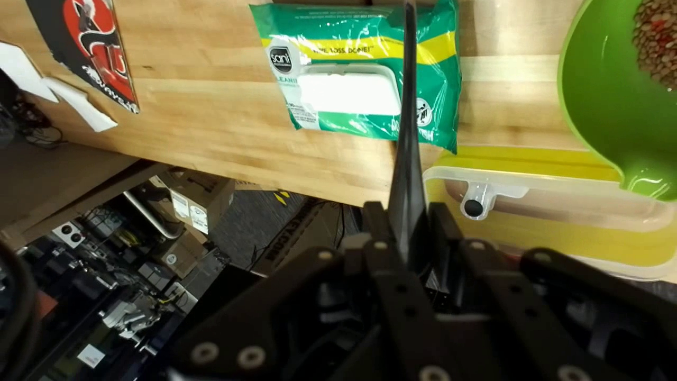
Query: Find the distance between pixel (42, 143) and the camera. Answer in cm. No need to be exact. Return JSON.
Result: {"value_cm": 111}
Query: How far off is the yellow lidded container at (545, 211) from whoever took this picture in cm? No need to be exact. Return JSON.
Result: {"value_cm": 45}
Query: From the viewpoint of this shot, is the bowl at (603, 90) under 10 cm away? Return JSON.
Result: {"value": false}
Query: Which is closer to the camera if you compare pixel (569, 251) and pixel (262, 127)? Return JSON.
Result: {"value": "pixel (569, 251)"}
